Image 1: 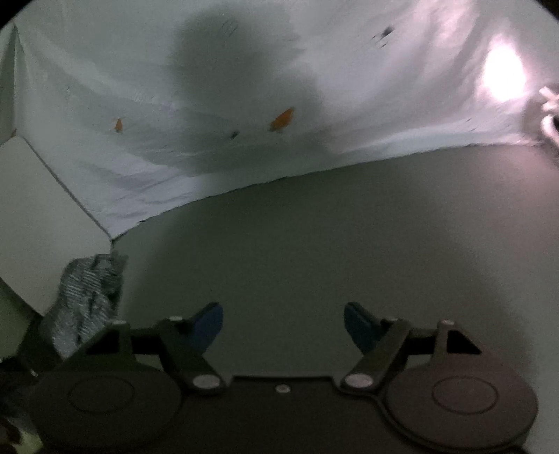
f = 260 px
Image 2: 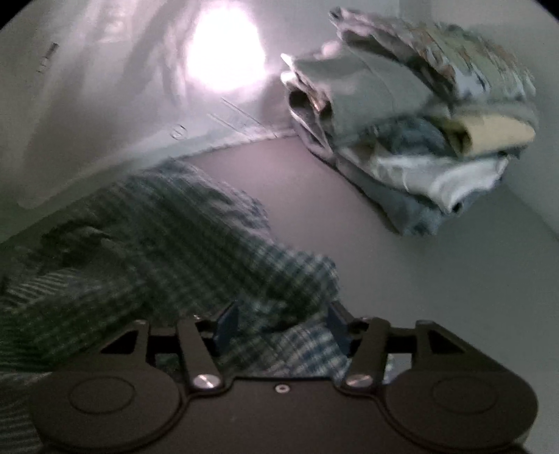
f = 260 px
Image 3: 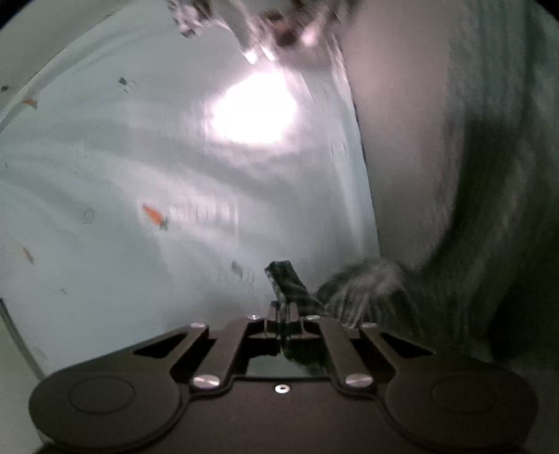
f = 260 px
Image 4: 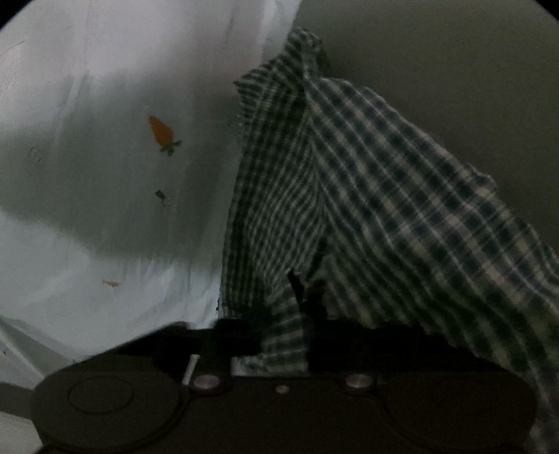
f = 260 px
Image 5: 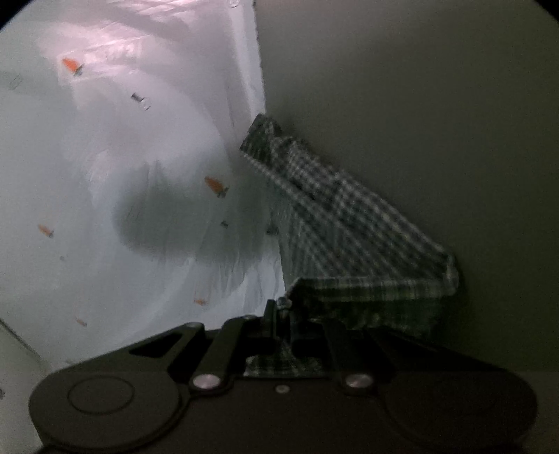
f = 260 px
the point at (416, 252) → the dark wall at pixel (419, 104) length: 89 millimeters
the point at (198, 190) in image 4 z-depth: 398 millimeters
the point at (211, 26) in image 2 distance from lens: 279 millimeters
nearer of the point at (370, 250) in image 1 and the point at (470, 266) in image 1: The point at (470, 266) in image 1
